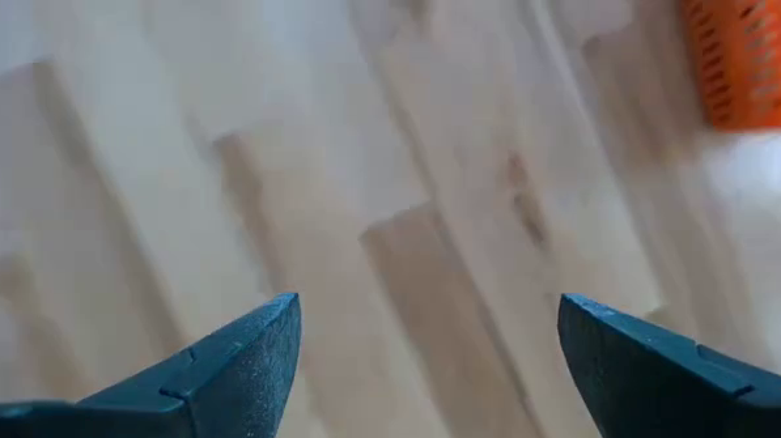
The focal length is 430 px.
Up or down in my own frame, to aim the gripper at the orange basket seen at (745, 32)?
up
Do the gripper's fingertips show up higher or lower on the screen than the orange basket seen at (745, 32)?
lower
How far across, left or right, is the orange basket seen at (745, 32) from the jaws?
right 14.7 cm
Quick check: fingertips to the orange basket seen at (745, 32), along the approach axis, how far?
11.5 cm
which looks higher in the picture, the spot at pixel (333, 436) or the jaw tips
the jaw tips
